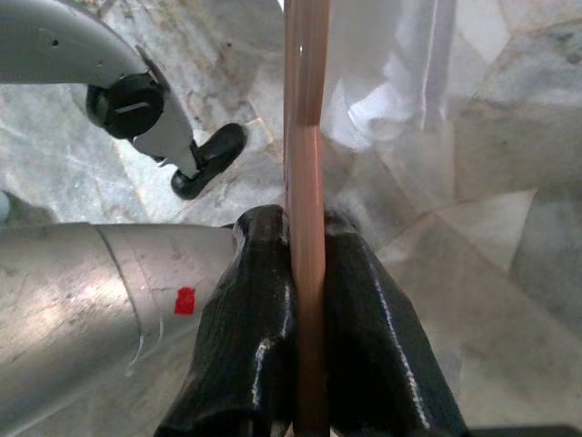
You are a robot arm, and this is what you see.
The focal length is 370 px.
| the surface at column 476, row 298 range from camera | 0.68 m |
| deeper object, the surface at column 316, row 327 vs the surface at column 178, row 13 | the surface at column 178, row 13 |
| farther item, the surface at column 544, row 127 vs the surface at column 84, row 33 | the surface at column 544, row 127 |
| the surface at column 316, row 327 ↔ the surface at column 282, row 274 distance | 0.01 m |
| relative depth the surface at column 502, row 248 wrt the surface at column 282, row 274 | 0.61 m |
